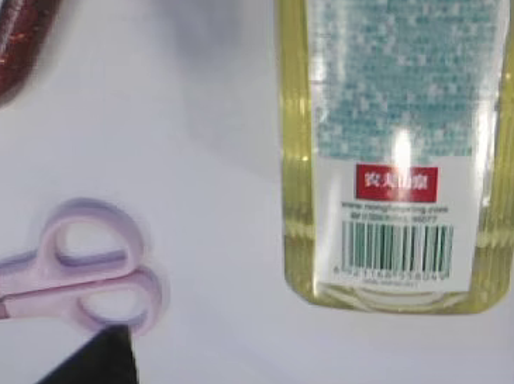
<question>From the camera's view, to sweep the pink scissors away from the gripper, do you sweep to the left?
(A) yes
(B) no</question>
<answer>(A)</answer>
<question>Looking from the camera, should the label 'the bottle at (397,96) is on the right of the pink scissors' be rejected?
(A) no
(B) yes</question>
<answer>(A)</answer>
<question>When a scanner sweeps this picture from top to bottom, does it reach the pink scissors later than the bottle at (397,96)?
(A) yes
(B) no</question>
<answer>(A)</answer>
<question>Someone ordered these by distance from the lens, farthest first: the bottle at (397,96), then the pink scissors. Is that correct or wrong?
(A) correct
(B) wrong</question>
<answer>(B)</answer>
